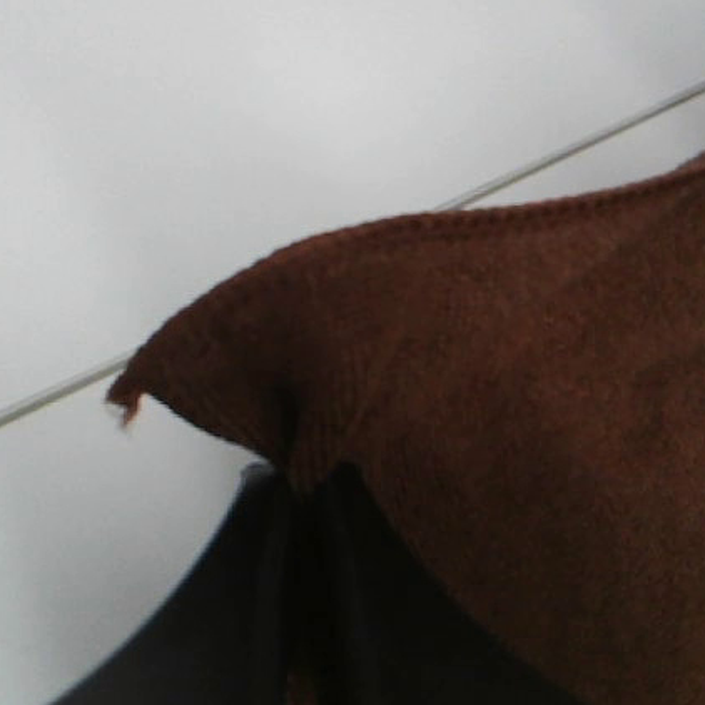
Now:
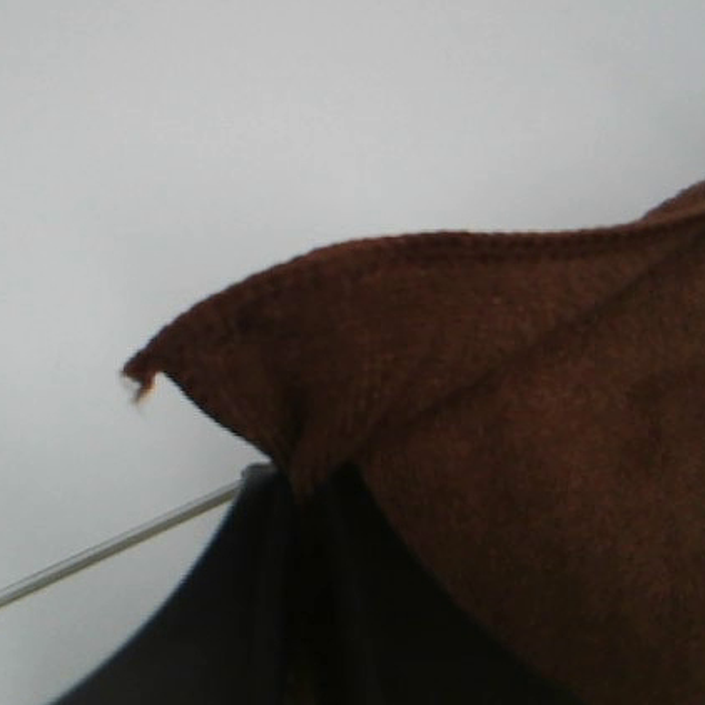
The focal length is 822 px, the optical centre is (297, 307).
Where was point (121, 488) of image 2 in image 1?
[70, 337]
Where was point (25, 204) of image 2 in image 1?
out of view
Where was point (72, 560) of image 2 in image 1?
[27, 402]
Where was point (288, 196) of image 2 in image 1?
[225, 50]
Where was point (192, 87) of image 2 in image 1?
out of view
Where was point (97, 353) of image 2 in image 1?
[39, 209]
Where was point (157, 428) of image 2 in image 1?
[103, 281]
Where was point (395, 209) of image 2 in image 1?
[332, 65]
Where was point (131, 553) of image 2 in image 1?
[82, 395]
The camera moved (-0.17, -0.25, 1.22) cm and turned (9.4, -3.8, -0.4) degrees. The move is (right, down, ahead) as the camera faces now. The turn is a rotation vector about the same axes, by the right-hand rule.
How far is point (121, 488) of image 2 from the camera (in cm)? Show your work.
In image 1: (70, 337)
Lens distortion: small
With the camera's turn undone = (70, 337) rotated by (-9.4, 3.8, 0.4) degrees = (123, 471)
Parallax in y = 471 - 488 = -17 px
Pixels from centre = 471 - 307 = 164 px
Depth = (focal length × move down - pixels from centre × move ahead) / parallax = (822 × (-0.25) - 164 × 1.22) / (-17) = (-205.5 - 200.08) / (-17) = -405.58 / (-17) = 23.9 cm
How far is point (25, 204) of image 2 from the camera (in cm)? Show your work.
In image 1: out of view, so can't triangulate
Depth by eye ≈ 31.2 cm
